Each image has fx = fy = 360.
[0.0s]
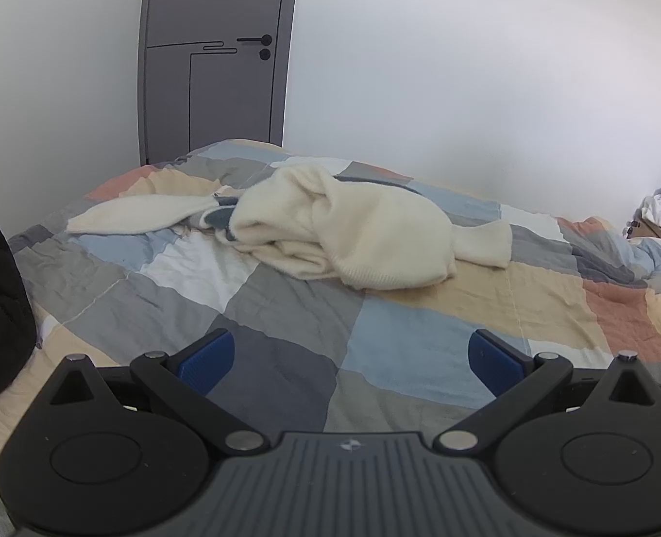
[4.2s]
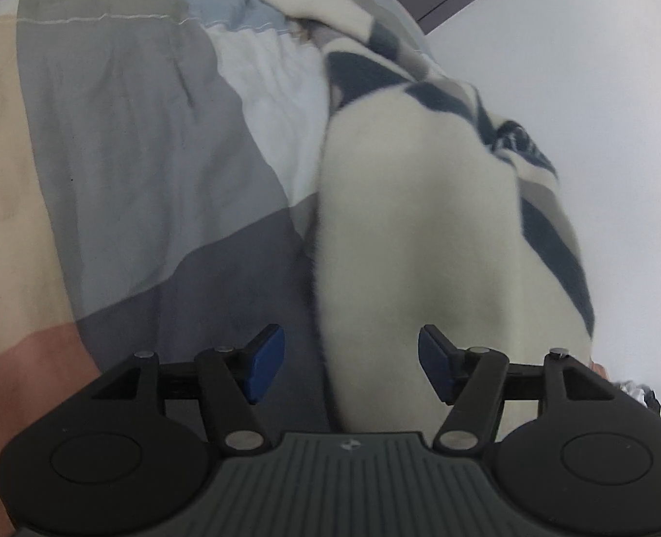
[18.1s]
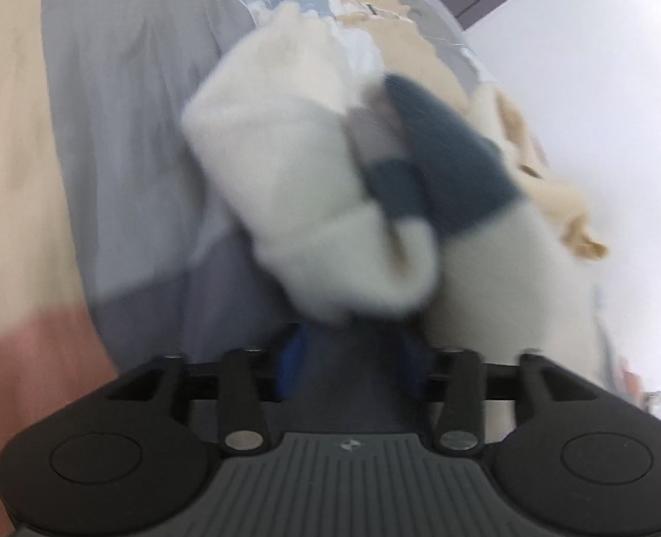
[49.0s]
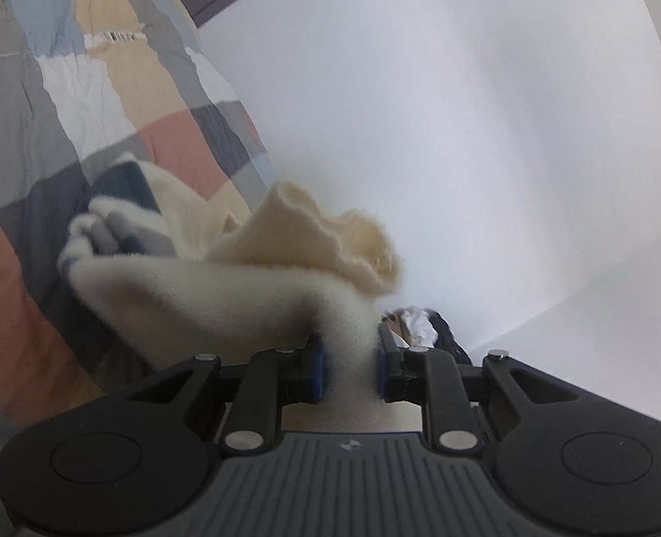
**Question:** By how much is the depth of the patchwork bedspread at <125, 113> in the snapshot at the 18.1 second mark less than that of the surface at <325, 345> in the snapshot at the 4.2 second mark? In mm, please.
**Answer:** 111

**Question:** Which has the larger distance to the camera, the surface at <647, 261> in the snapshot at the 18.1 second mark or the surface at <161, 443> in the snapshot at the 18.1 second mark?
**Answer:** surface at <647, 261> in the snapshot at the 18.1 second mark

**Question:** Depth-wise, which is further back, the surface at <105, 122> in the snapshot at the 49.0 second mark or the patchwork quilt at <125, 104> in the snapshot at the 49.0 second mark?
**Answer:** patchwork quilt at <125, 104> in the snapshot at the 49.0 second mark

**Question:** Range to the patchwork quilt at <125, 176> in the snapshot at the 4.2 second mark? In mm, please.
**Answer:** 208

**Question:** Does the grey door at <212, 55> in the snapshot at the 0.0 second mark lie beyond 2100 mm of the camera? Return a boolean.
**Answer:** False

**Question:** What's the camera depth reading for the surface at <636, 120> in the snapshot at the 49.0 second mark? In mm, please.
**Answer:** 1178

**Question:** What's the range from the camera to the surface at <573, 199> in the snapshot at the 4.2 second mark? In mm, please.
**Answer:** 1098

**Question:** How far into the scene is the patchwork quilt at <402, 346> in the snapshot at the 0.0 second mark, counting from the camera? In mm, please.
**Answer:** 494

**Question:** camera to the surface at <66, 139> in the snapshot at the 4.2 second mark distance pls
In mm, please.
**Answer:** 184

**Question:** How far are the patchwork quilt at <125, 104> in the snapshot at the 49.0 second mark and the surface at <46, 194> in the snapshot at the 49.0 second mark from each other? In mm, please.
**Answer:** 275

